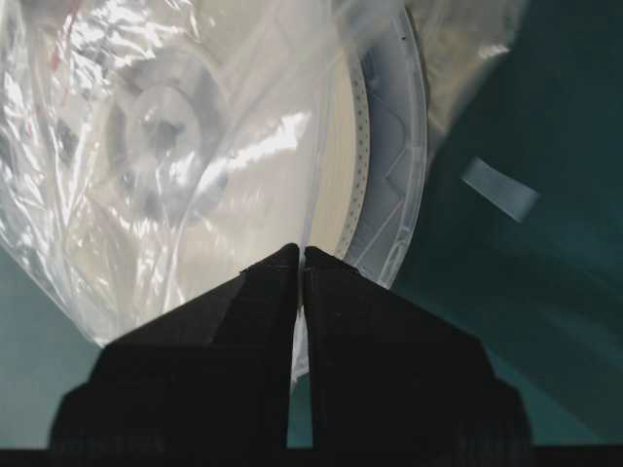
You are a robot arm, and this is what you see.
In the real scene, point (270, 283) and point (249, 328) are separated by 1.0 in, point to point.
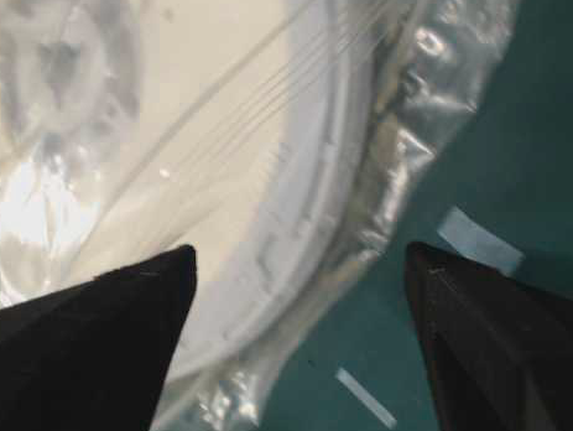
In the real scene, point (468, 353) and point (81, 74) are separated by 5.9 in, point to point.
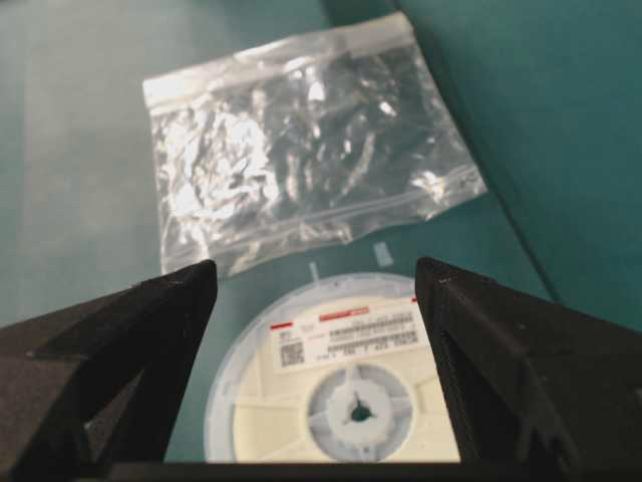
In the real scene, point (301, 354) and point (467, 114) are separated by 8.5 in, point to point.
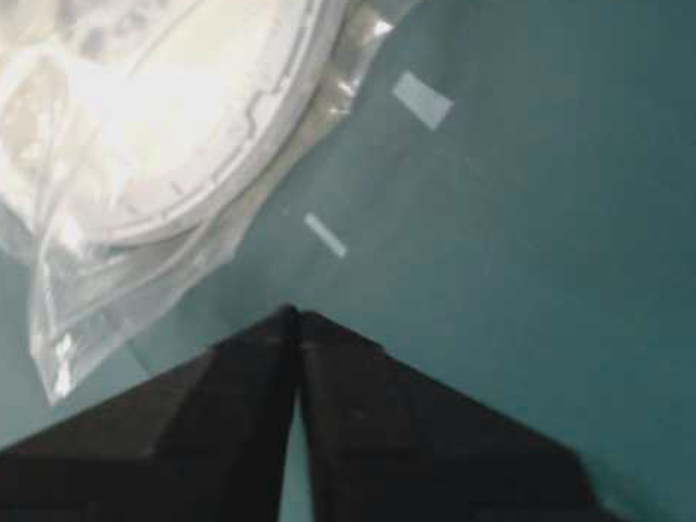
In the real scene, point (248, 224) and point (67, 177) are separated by 3.2 in, point to point.
